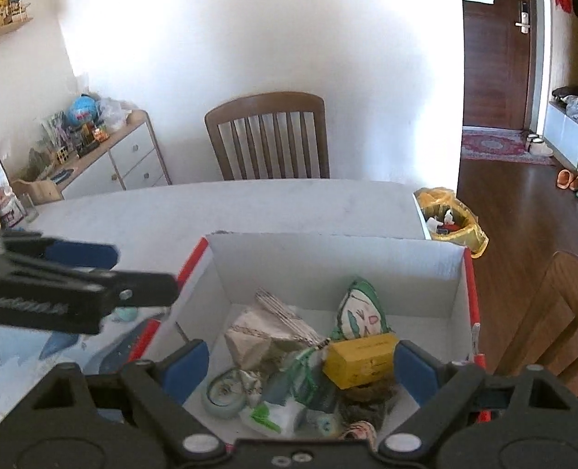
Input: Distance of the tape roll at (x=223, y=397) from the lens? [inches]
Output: Approximately 12.2 in.
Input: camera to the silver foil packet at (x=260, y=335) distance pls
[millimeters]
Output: Approximately 301 mm.
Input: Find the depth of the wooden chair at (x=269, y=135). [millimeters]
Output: Approximately 1289 mm.
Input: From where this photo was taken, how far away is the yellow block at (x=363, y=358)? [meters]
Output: Approximately 0.269 m.
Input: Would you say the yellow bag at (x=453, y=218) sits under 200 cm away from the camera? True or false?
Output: True.
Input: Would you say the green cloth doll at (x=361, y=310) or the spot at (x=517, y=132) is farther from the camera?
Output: The spot at (x=517, y=132).
